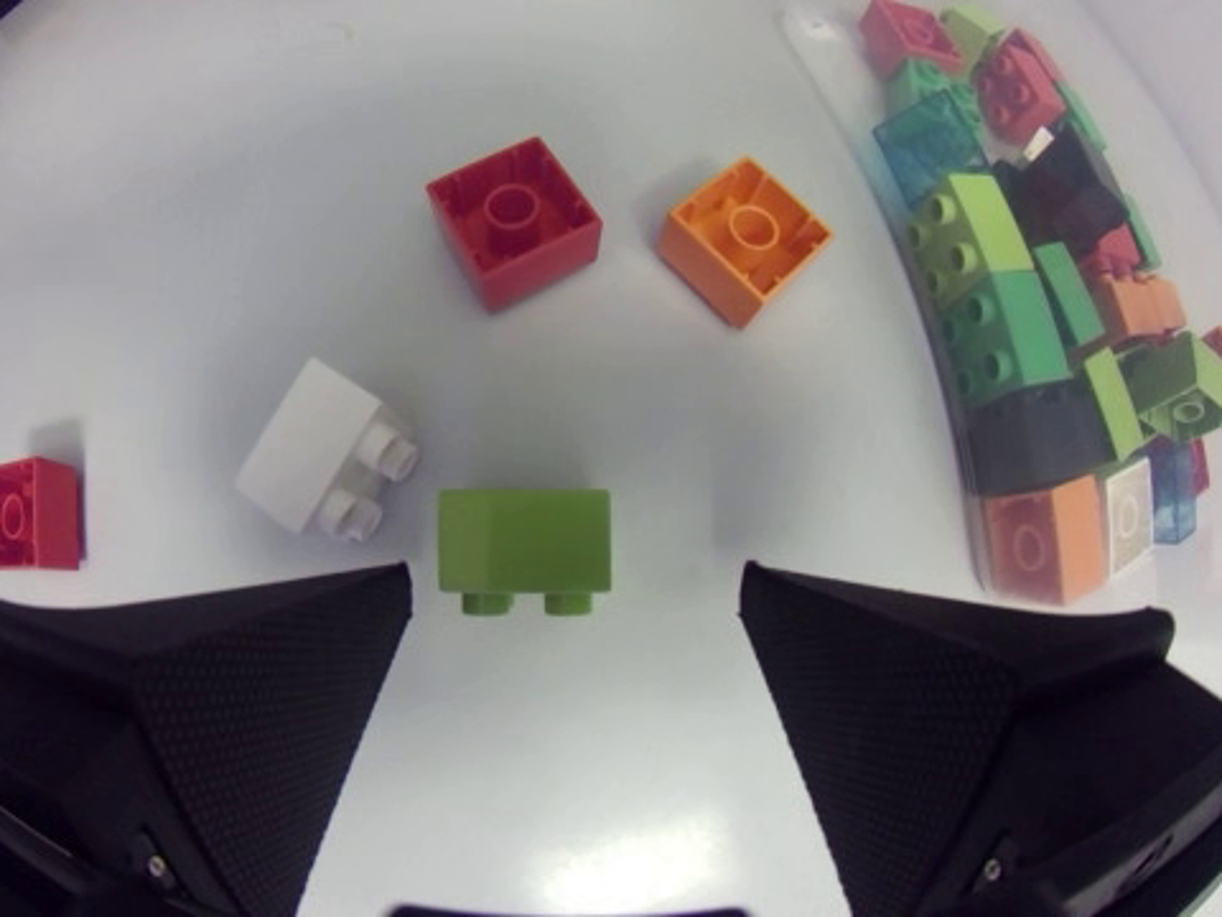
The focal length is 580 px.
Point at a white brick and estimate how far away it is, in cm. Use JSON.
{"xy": [322, 447], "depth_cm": 10.5}
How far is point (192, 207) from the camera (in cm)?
15.0
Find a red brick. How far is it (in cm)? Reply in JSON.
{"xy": [512, 217], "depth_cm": 13.8}
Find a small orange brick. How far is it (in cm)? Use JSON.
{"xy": [742, 240], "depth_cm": 13.1}
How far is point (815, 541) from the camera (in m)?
0.137
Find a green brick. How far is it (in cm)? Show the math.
Pixel: (525, 541)
Edges: (439, 552), (612, 552)
Span in pixels = 612 - 439 = 173 px
Real span ~ 3.2 cm
Distance = focal length * real span / span in pixels = 580 * 3.2 / 173 = 10.7 cm
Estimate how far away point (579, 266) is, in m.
0.143
